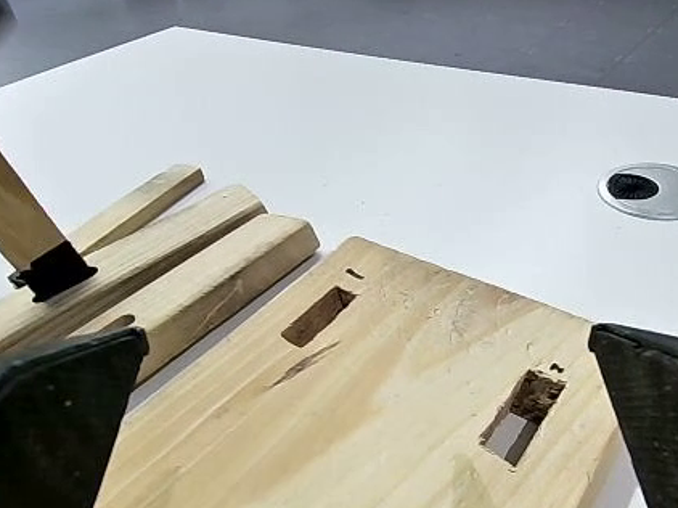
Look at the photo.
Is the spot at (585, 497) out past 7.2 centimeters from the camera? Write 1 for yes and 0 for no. 1
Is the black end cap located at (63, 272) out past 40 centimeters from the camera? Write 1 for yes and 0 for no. 0
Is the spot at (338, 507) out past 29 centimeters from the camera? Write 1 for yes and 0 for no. 0
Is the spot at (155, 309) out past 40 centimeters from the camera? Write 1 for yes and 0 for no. 0
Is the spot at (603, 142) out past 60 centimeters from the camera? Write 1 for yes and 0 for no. 0
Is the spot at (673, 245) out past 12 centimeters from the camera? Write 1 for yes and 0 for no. 1
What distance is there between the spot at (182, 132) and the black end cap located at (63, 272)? 24.3 centimeters
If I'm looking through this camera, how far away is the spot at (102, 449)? 7.8 centimeters
